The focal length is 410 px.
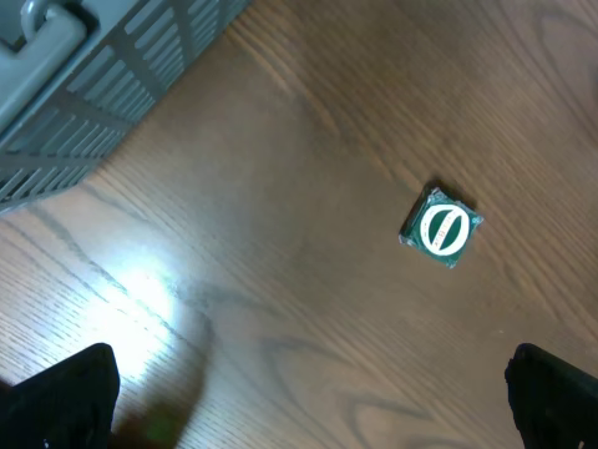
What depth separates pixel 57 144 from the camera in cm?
21.7

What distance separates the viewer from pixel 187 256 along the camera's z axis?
0.398 m

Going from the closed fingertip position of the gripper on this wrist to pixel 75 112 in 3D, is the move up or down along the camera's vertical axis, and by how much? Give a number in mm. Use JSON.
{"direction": "up", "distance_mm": 89}

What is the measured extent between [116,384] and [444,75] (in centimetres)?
43.0

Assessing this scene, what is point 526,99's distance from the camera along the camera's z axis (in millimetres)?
445

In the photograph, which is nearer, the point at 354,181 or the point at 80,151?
the point at 80,151

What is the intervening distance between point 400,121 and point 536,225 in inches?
8.10

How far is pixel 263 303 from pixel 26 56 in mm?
314

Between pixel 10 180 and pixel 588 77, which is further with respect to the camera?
pixel 588 77

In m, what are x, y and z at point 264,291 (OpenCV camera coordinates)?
(-0.035, 0.068, 0.415)

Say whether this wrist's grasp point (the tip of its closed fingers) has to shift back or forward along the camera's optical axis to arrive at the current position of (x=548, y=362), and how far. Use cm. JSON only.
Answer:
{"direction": "back", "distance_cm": 1.7}

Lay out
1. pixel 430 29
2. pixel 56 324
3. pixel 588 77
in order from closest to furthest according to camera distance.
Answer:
pixel 56 324 < pixel 430 29 < pixel 588 77

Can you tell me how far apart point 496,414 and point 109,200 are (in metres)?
0.494

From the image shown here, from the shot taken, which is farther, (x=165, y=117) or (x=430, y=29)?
(x=430, y=29)

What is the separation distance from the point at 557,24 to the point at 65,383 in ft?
1.834

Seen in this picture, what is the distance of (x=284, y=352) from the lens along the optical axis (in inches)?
16.70

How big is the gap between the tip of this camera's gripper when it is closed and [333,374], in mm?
366

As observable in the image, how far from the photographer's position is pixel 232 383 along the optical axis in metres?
0.418

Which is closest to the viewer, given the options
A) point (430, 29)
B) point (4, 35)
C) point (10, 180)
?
point (10, 180)

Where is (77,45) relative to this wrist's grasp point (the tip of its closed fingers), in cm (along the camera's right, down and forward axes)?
(-8.4, -10.0, 5.6)

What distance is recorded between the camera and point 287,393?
0.429 metres

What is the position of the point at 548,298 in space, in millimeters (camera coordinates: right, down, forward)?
(300, 89, 475)

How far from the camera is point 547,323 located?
0.477m

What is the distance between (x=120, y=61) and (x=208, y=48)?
0.204 m

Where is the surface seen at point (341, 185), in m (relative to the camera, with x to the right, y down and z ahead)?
(0.045, -0.040, 0.417)

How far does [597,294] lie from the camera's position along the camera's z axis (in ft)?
1.595

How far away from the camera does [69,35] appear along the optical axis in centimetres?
14.3
